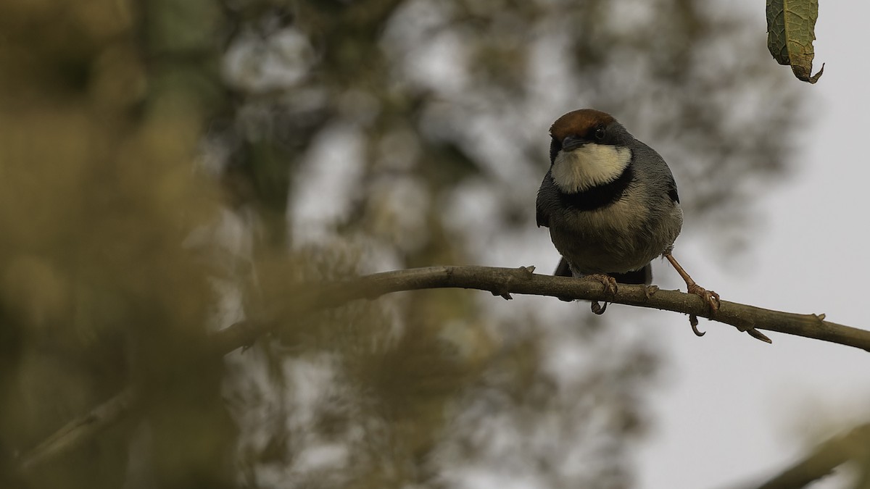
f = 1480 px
In this picture, how far from the camera is the perched bird at (610, 204), in cm?
Answer: 42.9 centimetres
Can you tell how far point (381, 11) is from the camera, in cm?
Answer: 43.6 centimetres
How far away from the viewer does point (418, 230) sit, in cm?
Answer: 42.2 centimetres
depth from camera for point (560, 404)
(Unit: cm)
Answer: 41.6 centimetres
distance from camera to point (303, 334), in cm?
Answer: 21.7 centimetres
